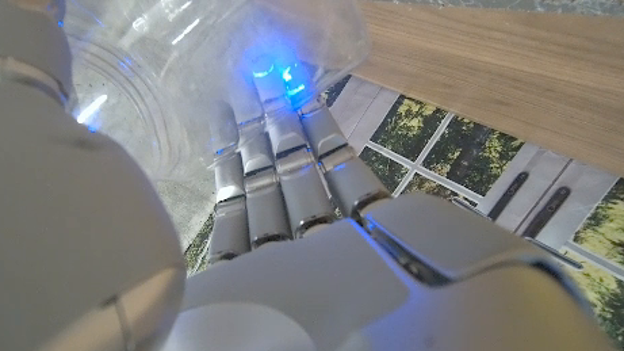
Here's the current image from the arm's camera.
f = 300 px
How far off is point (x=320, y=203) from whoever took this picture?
Looks like 10.0 centimetres.

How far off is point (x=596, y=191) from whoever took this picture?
Looks like 43.7 centimetres.

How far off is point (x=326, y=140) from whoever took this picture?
Looks like 11.7 centimetres.

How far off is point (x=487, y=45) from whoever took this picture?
Looks like 36.3 centimetres.

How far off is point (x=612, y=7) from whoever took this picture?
Looks like 25.2 centimetres.

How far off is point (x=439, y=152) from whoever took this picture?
Looks like 56.3 centimetres.

